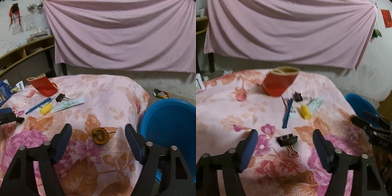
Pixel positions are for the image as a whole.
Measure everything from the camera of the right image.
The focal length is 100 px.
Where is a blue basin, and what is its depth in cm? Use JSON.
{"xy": [360, 104], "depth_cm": 41.7}
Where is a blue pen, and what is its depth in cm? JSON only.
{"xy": [287, 113], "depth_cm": 17.7}
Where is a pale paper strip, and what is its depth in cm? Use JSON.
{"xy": [316, 103], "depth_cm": 22.6}
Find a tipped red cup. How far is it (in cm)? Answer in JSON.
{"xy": [279, 81], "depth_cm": 17.5}
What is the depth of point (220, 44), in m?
0.690
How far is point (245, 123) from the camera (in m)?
0.137
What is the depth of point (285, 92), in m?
0.235
